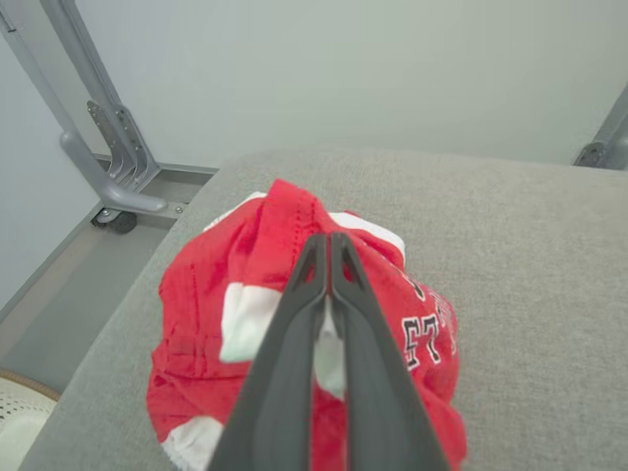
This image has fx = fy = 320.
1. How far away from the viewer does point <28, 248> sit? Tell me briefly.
Around 567 mm.
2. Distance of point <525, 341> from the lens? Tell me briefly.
I'd estimate 182 mm.
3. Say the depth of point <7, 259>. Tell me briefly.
537 mm.
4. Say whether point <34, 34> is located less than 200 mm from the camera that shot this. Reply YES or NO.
NO
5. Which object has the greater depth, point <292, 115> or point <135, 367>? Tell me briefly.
Point <292, 115> is the more distant one.
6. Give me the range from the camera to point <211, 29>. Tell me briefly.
Estimated at 531 mm.
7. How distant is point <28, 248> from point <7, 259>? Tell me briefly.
Close to 36 mm.
